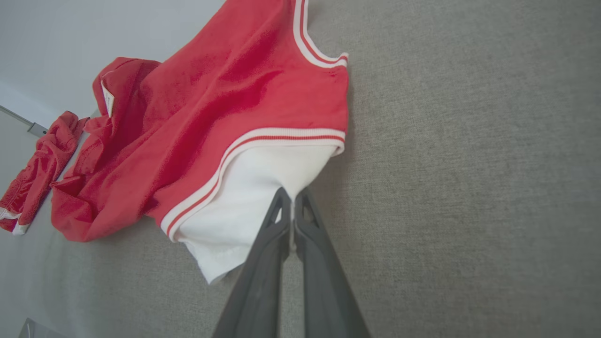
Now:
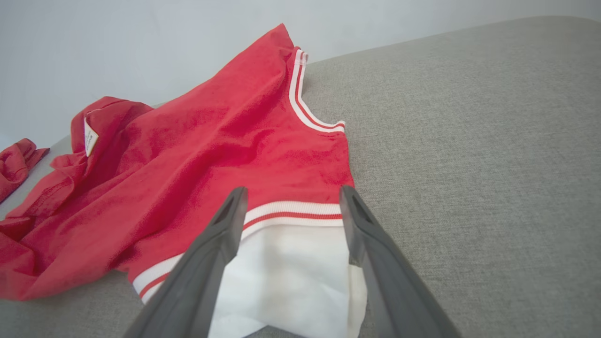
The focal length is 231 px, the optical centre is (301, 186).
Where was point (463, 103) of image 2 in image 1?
[506, 11]
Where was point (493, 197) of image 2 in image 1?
[530, 125]
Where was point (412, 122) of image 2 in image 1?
[442, 41]
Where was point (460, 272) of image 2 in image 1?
[479, 209]
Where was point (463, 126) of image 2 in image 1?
[503, 41]
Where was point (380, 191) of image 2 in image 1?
[397, 127]
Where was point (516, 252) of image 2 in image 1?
[548, 186]
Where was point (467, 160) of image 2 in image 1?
[504, 82]
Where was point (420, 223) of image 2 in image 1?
[440, 159]
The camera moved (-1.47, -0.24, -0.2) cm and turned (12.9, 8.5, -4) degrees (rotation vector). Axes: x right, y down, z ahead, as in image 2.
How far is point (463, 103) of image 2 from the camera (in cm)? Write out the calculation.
In image 1: (506, 11)
Lens distortion: too large to triangulate
Depth by eye: about 19.3 cm
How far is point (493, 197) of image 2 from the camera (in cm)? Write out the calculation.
In image 1: (530, 125)
Lens distortion: too large to triangulate
Depth by eye: about 13.6 cm
